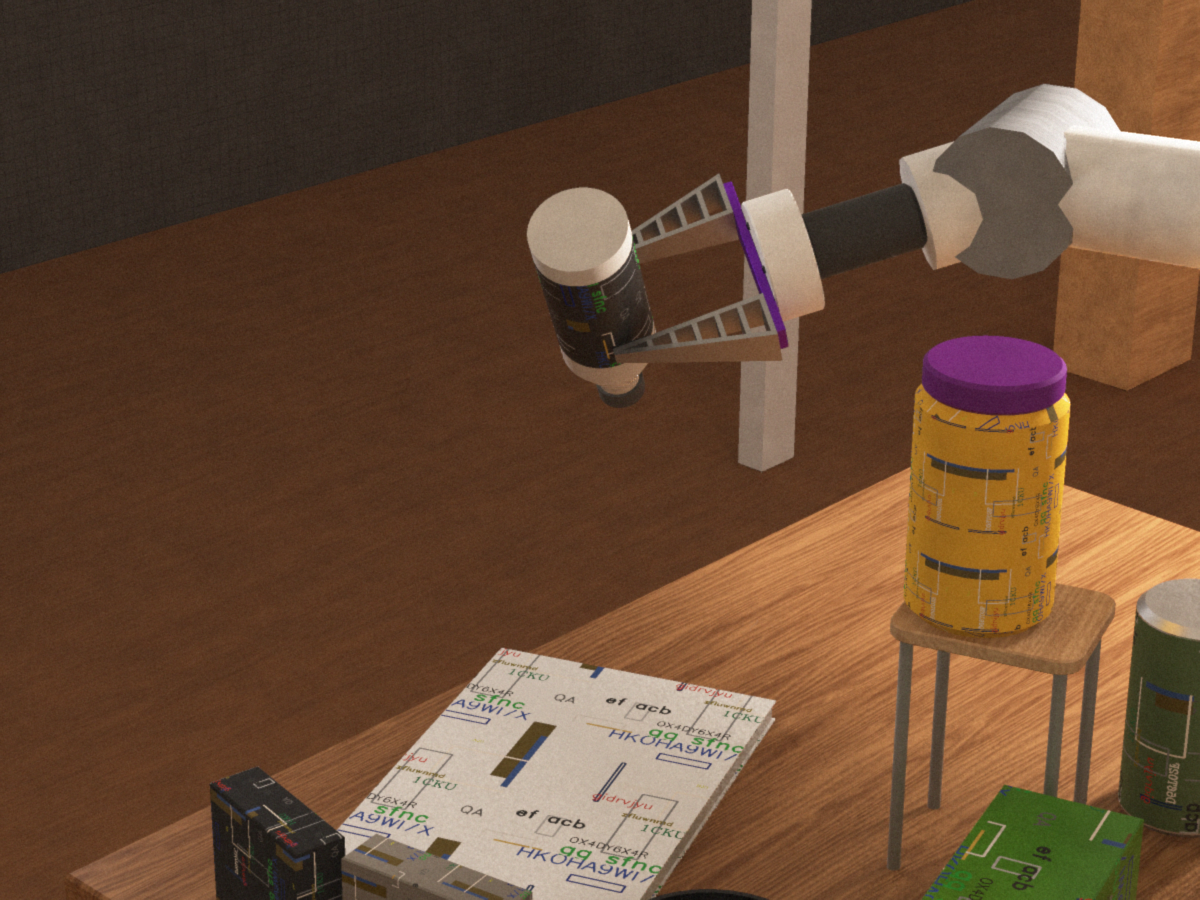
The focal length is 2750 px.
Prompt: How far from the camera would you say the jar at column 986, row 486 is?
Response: 130 cm

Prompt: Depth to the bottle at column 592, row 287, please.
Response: 159 cm

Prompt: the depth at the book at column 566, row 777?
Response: 146 cm

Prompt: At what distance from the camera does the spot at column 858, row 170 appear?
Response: 514 cm

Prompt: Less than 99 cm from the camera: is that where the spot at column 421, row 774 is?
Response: no

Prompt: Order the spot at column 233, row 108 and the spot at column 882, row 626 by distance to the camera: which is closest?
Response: the spot at column 882, row 626

